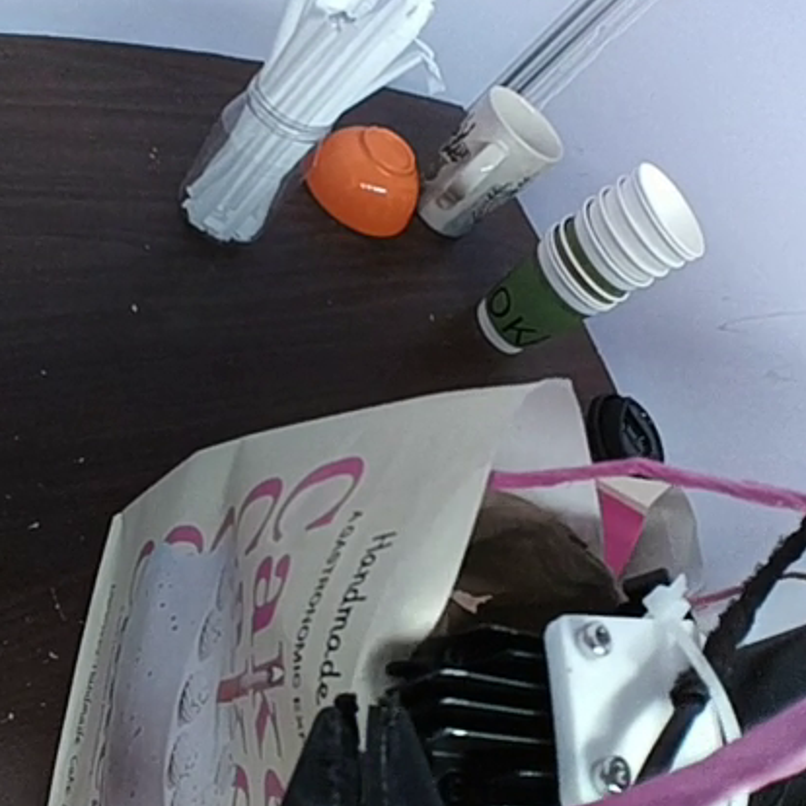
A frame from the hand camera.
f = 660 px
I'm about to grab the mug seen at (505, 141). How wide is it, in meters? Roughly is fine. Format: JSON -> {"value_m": 0.08}
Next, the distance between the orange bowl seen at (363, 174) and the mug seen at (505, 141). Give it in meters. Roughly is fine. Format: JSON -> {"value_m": 0.13}
